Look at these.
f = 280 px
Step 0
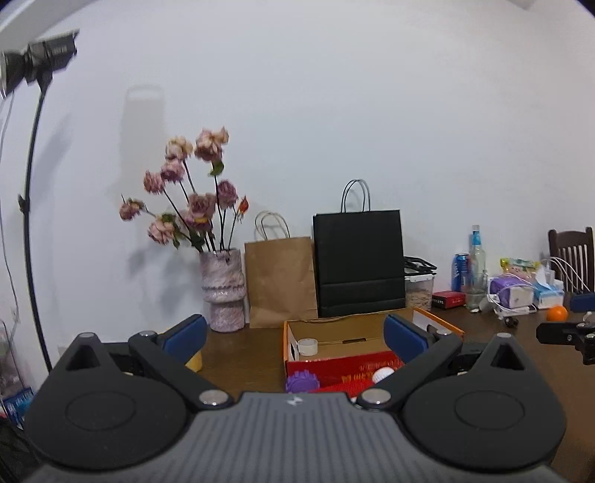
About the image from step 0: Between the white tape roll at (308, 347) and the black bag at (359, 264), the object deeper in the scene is the black bag.
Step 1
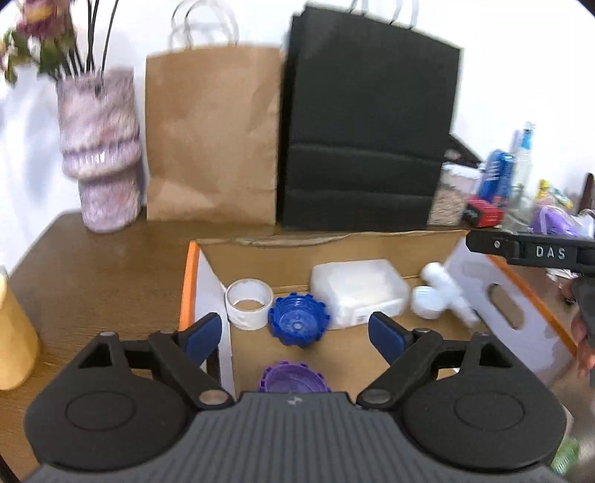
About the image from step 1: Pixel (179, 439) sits 1.7 inches from the camera.
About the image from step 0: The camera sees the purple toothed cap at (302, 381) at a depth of 15.5 inches.
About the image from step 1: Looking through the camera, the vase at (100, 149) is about 11.2 inches away.
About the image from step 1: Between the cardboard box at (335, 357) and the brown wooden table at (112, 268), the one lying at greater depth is the brown wooden table.
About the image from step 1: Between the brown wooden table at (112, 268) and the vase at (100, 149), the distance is 6.3 inches.
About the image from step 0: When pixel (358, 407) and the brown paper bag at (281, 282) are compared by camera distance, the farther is the brown paper bag at (281, 282).
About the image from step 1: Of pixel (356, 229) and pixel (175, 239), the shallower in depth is pixel (175, 239).
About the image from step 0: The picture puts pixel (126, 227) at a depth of 34.4 inches.
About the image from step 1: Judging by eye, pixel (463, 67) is 15.5 inches from the camera.
